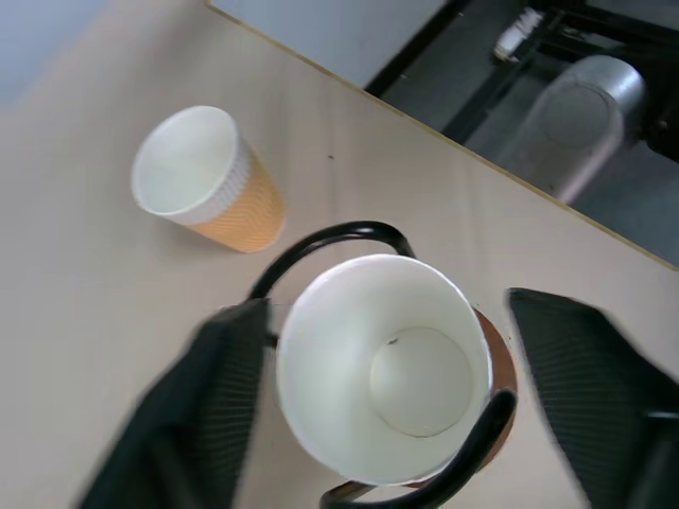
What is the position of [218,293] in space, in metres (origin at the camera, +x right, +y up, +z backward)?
(-0.085, -0.026, -0.294)

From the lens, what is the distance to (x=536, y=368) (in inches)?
3.69

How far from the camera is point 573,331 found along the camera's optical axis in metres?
0.077

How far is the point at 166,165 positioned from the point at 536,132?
325mm

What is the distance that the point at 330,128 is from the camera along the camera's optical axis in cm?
31.0

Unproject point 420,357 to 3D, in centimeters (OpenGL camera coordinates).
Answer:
(3.8, -4.8, -19.6)

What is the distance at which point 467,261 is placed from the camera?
0.250 meters

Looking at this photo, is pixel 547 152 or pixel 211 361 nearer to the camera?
pixel 211 361

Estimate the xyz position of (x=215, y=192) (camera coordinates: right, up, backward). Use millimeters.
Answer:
(-65, 34, -221)

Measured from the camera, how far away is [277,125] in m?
0.328

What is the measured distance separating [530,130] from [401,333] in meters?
0.289

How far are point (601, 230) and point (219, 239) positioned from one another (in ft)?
0.746

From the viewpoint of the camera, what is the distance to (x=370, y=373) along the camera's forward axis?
201 mm

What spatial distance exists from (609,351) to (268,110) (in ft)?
1.034

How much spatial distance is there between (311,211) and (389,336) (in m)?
0.124

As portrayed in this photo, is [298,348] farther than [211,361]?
Yes

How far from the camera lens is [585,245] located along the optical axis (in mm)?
233

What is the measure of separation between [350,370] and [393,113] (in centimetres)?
19.0

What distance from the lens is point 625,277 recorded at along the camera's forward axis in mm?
223

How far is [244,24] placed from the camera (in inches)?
15.01

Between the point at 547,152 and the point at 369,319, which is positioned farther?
the point at 547,152

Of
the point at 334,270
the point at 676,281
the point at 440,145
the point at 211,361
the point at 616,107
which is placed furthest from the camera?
the point at 616,107

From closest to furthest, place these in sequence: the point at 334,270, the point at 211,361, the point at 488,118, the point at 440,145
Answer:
the point at 211,361, the point at 334,270, the point at 440,145, the point at 488,118
